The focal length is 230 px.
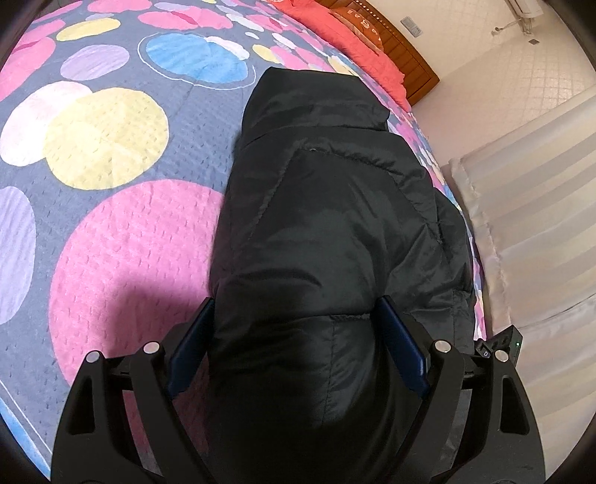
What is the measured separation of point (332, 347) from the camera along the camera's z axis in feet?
0.269

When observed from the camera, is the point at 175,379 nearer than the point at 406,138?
Yes

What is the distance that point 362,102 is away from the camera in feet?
0.404

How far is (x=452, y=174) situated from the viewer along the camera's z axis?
0.864 meters

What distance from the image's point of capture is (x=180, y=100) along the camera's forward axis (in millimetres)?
152

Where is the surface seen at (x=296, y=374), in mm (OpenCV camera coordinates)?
(-1, 51, 76)

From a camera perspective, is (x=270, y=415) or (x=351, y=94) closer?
(x=270, y=415)

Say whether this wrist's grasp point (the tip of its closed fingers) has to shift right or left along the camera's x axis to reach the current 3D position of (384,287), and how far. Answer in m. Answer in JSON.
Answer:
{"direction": "right", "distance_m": 0.044}

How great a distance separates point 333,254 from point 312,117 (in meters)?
0.077

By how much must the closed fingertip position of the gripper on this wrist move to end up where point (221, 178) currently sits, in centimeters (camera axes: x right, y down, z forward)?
(-5.7, -8.1, 2.6)

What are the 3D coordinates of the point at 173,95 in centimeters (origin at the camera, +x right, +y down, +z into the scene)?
(-11.0, -12.8, 14.8)

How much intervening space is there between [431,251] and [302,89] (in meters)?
0.127

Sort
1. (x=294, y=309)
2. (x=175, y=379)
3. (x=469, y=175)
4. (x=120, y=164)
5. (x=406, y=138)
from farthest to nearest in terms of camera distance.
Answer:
(x=469, y=175), (x=406, y=138), (x=120, y=164), (x=294, y=309), (x=175, y=379)

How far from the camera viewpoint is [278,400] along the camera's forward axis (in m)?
0.072

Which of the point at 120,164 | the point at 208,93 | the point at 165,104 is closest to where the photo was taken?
the point at 120,164

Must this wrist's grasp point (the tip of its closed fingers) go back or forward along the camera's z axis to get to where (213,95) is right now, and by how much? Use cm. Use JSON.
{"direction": "forward", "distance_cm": 4.9}

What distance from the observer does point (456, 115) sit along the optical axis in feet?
3.242

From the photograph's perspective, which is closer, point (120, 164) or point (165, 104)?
point (120, 164)

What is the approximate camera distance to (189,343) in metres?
0.075

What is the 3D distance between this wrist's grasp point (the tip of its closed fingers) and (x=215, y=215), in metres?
0.077

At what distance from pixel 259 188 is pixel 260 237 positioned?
0.090ft

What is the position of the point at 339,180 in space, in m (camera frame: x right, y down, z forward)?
(0.019, -0.029, 0.105)

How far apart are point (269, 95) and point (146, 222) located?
0.353 feet

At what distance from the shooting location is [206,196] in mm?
144

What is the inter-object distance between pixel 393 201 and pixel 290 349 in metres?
0.090

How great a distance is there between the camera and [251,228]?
10.3 cm

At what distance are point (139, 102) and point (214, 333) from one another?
6.99 inches
